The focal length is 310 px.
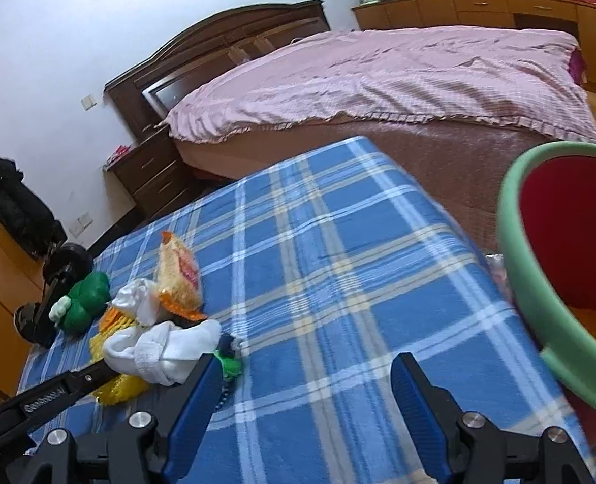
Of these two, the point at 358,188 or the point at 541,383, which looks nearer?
the point at 541,383

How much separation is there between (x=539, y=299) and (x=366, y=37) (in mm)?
2288

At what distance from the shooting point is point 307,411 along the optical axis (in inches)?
5.98

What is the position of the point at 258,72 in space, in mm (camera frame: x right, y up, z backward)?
(-245, 1051, -1717)

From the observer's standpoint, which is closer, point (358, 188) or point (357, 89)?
point (358, 188)

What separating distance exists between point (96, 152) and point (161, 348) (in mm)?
2106

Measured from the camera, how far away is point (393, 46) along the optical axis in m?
1.28

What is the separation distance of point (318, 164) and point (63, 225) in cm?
207.8

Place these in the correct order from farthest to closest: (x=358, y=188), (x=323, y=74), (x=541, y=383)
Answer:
(x=323, y=74)
(x=358, y=188)
(x=541, y=383)

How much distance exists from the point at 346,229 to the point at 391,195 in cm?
5.6

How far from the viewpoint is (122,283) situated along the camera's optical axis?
345mm

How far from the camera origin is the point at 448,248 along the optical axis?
0.20m

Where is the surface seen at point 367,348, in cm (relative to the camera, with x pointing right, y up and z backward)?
(4.0, -6.1, -16.8)

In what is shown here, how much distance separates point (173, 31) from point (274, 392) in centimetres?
247.8

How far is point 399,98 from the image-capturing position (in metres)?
0.67

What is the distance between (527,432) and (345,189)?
0.26 metres

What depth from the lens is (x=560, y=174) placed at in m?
0.20

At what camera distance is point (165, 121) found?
1.73m

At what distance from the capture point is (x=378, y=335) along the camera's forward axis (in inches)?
6.77

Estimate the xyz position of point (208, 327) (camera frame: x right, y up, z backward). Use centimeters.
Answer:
(-6.2, -5.8, -20.4)

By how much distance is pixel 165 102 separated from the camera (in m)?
1.82

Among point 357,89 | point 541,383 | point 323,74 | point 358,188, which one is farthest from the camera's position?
point 323,74

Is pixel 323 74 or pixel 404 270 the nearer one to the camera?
pixel 404 270
